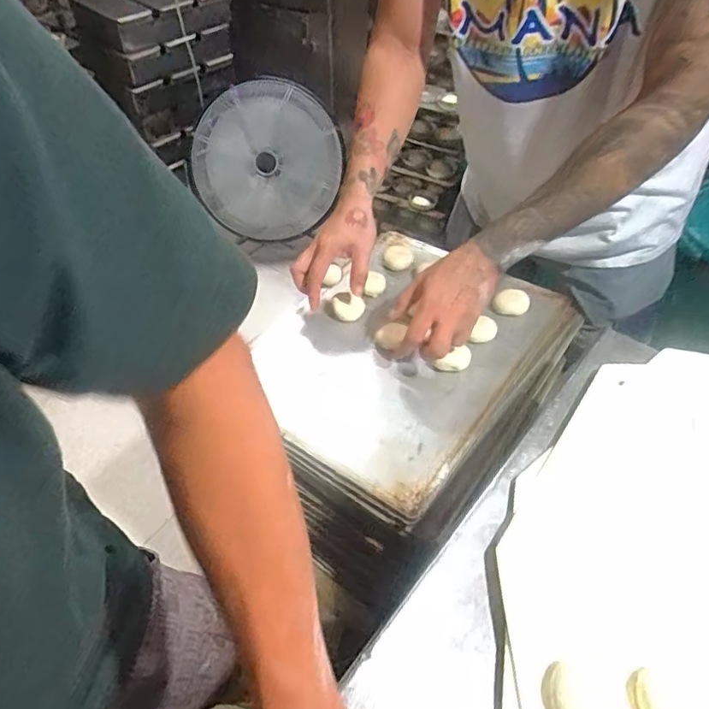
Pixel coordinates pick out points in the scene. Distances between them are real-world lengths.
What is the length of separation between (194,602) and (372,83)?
808 mm

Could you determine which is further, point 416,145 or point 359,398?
point 416,145

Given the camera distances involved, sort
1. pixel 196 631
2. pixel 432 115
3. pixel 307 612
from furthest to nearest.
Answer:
pixel 432 115 → pixel 196 631 → pixel 307 612

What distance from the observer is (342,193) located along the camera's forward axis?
716 millimetres

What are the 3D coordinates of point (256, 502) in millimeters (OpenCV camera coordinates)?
(-57, 85, 297)

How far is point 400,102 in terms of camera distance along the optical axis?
2.863 ft

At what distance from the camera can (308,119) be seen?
5.704 ft

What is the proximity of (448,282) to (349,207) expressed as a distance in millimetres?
177

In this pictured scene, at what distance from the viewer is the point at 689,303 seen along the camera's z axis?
1335mm

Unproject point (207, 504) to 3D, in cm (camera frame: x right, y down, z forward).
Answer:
(-8.3, 8.4, 29.1)

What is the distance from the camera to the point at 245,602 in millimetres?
297

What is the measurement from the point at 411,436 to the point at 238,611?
1.191 feet

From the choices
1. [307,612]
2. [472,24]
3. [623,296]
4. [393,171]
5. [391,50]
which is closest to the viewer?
[307,612]

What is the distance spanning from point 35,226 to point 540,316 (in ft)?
2.390

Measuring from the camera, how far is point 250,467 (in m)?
0.298

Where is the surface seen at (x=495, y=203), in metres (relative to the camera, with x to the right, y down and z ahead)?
(0.282, -0.305, 1.075)

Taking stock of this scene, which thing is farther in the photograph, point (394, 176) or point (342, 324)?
point (394, 176)

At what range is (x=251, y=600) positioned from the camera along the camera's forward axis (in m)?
0.297

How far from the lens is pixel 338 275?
0.758 m

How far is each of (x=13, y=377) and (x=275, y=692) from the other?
228 mm

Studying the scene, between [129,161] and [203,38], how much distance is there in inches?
69.24

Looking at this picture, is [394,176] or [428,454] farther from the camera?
[394,176]

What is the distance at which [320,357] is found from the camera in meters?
0.749
